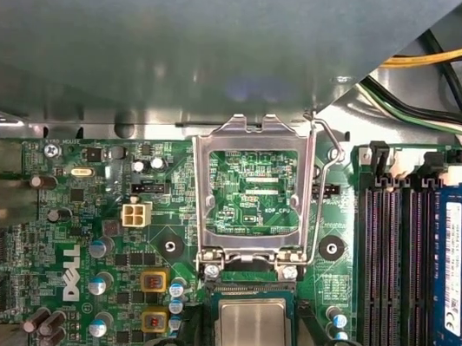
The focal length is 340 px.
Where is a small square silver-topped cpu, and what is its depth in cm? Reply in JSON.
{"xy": [253, 342], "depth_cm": 15.3}
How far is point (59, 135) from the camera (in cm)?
16.7
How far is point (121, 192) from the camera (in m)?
0.161
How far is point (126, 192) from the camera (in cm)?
16.1
